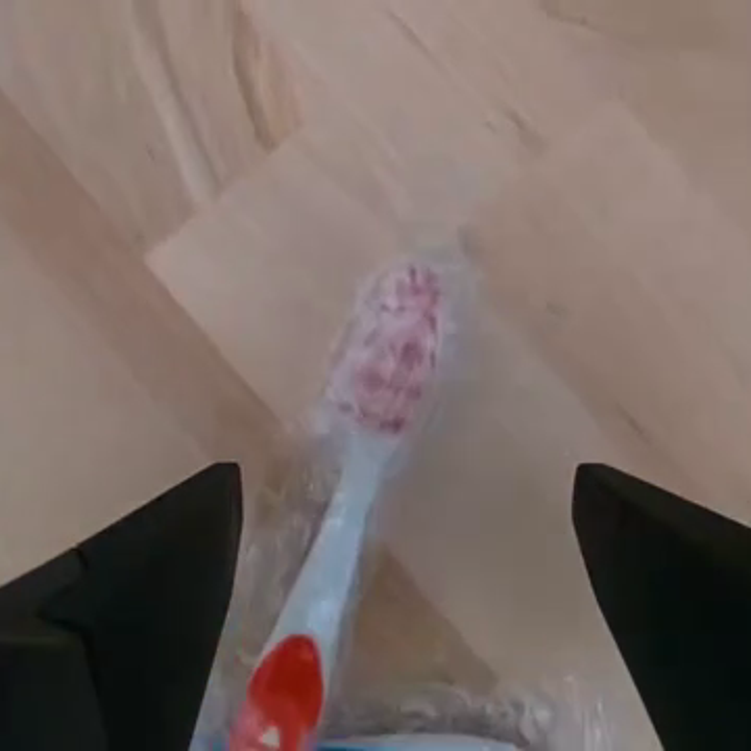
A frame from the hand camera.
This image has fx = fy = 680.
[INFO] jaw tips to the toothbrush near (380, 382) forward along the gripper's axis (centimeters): 1.1
